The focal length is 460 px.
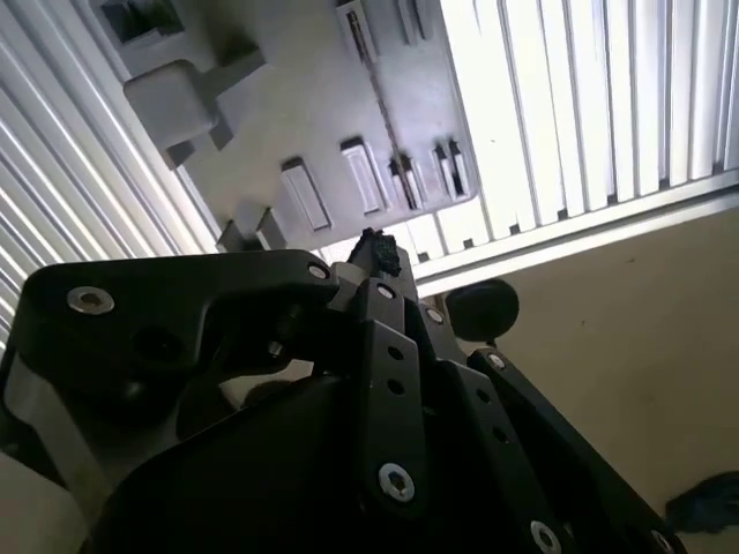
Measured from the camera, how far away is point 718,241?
1238 millimetres

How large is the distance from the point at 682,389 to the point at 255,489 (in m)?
1.876

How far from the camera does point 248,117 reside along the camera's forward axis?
322 millimetres

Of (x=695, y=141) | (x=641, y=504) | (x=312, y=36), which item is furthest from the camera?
(x=695, y=141)

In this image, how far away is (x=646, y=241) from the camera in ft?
4.052

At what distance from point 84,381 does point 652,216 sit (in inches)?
16.37

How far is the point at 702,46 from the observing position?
11.95 inches

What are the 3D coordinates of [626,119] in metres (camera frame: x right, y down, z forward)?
(0.188, -0.114, 0.330)

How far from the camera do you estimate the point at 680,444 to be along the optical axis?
172.2 centimetres

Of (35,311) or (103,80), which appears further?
(103,80)

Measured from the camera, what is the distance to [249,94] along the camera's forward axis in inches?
12.36

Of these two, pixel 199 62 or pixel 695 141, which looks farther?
pixel 695 141

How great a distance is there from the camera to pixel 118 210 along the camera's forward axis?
1.211 ft

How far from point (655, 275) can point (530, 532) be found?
1467 millimetres

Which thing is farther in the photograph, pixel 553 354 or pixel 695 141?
pixel 553 354

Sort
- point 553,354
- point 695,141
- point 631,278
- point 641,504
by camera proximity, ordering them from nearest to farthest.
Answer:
point 641,504, point 695,141, point 631,278, point 553,354

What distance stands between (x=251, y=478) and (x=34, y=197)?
40.2 centimetres

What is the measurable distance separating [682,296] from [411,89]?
1.377m

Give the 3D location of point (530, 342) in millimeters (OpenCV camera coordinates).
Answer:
(510, 208, 1430)

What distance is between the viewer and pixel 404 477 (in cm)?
6.4

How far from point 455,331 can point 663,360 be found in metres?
0.700

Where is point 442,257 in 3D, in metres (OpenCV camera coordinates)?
(0.064, -0.016, 0.394)

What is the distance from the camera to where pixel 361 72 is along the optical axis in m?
0.306
